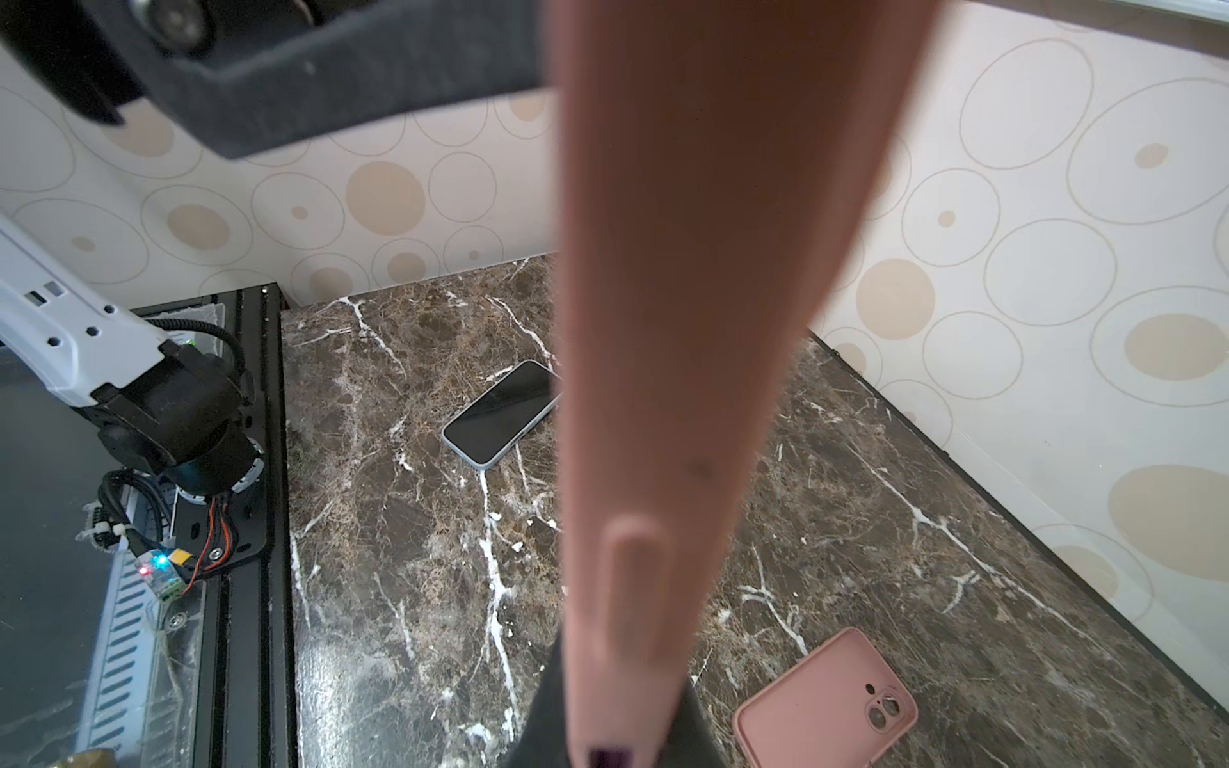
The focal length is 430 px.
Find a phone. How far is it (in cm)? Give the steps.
Pixel: (484, 430)
Edges: (459, 454), (550, 371)
Apparent size = sqrt((550 - 459)^2 + (454 - 371)^2) = 123 px
True size ≈ 14.9 cm
Depth = focal length * true size / apparent size = 430 * 14.9 / 123 = 52.1 cm
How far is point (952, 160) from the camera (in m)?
0.494
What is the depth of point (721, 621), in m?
0.397
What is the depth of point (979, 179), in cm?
47.7
